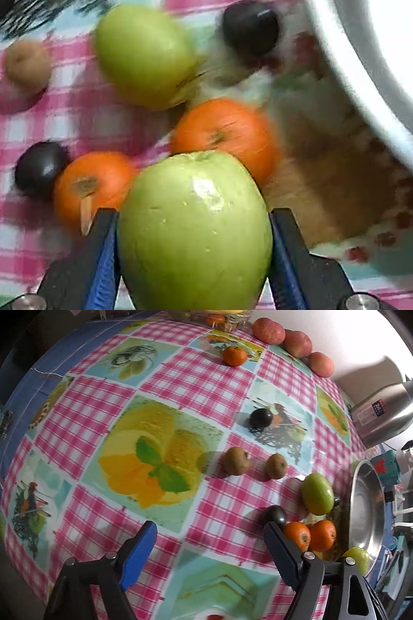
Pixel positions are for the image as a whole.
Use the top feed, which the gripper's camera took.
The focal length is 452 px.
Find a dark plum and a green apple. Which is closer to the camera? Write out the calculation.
Dark plum: pixel (250, 29), depth ≈ 18.0 cm
Green apple: pixel (195, 250), depth ≈ 9.5 cm
Depths: 9.5 < 18.0
Closer: green apple
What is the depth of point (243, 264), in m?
0.097
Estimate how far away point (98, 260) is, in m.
0.091
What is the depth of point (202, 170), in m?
0.104
